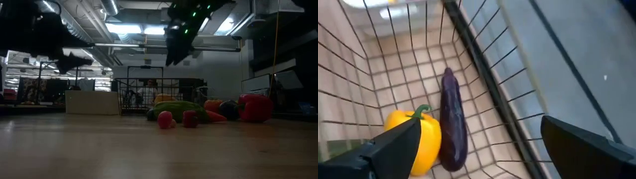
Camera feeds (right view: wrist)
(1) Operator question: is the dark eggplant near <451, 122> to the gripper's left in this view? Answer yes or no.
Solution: yes
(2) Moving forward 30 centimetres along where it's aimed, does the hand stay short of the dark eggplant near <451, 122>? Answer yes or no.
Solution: no
